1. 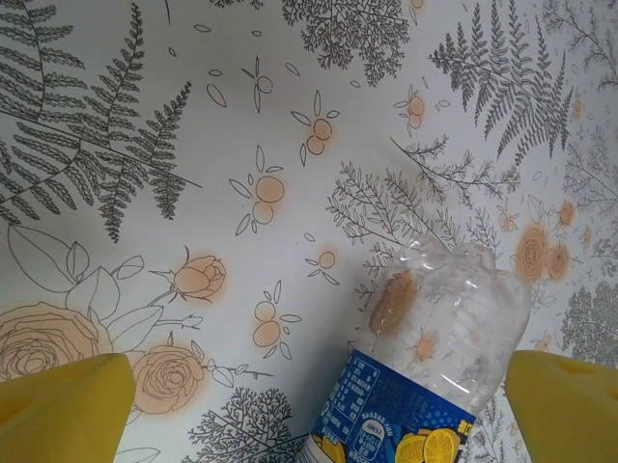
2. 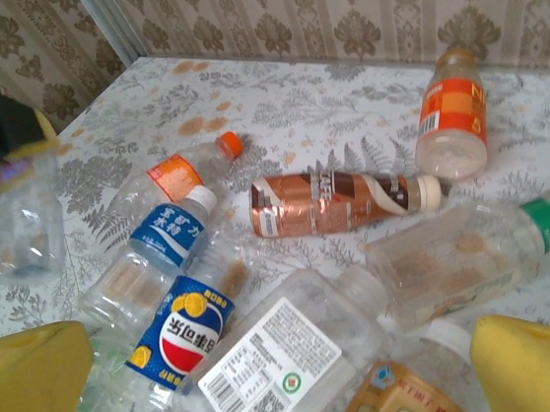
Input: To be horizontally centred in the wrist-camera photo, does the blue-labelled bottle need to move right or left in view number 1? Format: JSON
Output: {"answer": "left"}
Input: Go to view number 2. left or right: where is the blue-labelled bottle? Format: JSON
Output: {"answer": "left"}
